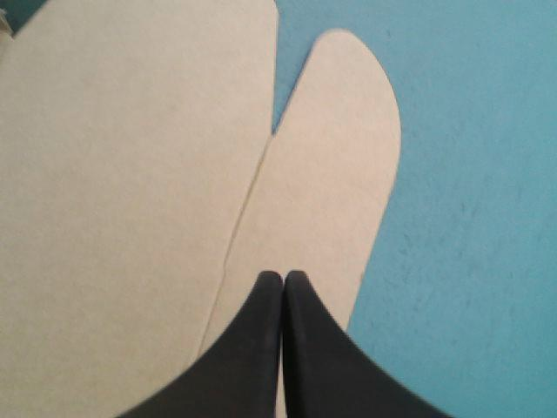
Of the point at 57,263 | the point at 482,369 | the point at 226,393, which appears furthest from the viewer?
the point at 482,369

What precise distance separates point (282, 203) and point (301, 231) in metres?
0.025

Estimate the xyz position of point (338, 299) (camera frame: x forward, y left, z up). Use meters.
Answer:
(0.318, -0.045, -0.081)

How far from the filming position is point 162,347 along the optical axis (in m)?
0.295

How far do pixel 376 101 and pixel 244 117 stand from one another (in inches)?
4.05

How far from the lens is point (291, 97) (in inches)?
12.64

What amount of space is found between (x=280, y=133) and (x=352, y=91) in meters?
0.065

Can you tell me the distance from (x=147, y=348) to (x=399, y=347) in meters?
0.182

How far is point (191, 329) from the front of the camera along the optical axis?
29.9 cm

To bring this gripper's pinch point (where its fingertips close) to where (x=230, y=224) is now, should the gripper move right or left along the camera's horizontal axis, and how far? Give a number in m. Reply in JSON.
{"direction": "left", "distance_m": 0.035}

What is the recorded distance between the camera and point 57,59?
0.295 m

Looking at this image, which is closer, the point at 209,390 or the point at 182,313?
the point at 209,390

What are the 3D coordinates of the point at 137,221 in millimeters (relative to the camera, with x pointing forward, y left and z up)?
(298, 96, -23)

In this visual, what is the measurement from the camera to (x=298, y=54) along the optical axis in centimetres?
32.5

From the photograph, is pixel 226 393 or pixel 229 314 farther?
pixel 229 314

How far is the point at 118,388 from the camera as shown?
0.289m

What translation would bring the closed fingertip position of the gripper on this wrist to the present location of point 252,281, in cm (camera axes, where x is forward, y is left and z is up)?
(18.6, 1.9, -3.5)

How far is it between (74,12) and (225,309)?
0.757 feet

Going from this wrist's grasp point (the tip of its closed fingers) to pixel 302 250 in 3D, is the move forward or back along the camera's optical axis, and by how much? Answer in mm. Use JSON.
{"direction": "forward", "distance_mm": 193}

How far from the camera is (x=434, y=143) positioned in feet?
1.111

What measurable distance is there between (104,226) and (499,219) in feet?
0.976

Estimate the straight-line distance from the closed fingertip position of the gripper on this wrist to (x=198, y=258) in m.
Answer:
0.190

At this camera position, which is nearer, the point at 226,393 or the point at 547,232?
the point at 226,393

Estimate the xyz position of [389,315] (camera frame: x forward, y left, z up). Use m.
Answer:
(0.324, -0.084, -0.095)

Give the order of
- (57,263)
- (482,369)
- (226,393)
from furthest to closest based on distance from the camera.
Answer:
1. (482,369)
2. (57,263)
3. (226,393)

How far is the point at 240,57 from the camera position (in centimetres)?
31.7

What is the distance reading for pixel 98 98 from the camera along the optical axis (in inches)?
11.76
